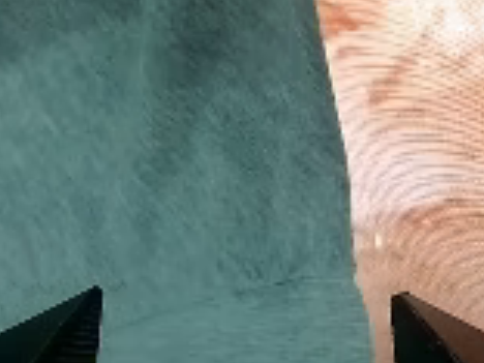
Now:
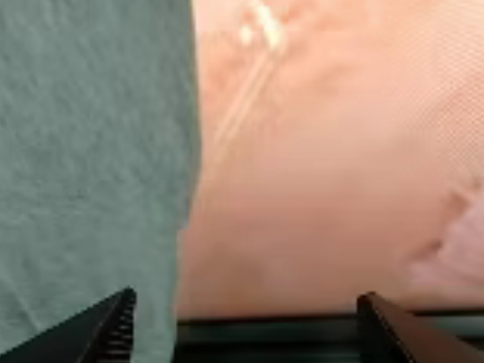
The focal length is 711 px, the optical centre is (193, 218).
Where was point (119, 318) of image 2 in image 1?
on the gripper
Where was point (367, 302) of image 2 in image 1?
on the gripper
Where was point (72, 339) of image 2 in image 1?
on the gripper
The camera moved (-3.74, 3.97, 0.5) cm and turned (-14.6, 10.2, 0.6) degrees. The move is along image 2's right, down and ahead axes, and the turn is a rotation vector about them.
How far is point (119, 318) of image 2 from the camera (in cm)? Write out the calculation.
In image 1: it moves with the camera, so can't triangulate
Estimated depth ≈ 15.0 cm
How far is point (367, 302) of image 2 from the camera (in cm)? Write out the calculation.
In image 1: it moves with the camera, so can't triangulate
Estimated depth ≈ 15.8 cm
